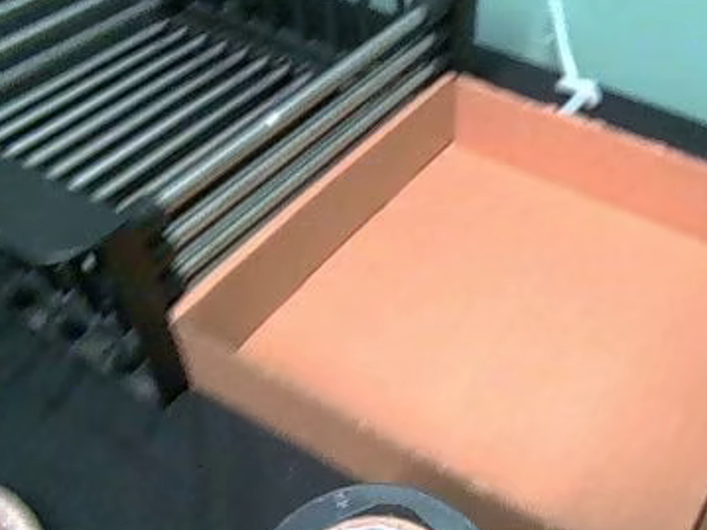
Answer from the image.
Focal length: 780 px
What is the true 3D distance from the surface at (522, 477) to the surface at (696, 369)? Give it in m. A rough figure will do. Format: JSON

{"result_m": 0.09}

what depth is the surface at (85, 188) at
Give it in m. A rough figure will do. Format: JSON

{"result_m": 0.40}

Give me the range from the camera to the surface at (487, 113). Give it in m. A rough figure will do. Format: JSON

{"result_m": 0.39}

Camera-to-surface at (522, 477) range? Give it in m. A rough figure will do. Format: JSON

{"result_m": 0.27}

what is distance of the surface at (351, 337) to the camera
Give it in m. A rough figure will do. Format: JSON

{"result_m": 0.32}

Guess how far the surface at (696, 369) is from the lens. Give it in m. A rough figure will do. Format: JSON

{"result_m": 0.30}

In this picture, how far from the camera is the surface at (505, 168)? Give it in m. A rough figure will do. Format: JSON

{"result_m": 0.40}

does the camera sit more than 0.25 m from the surface at (499, 6)
Format: JSON

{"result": true}

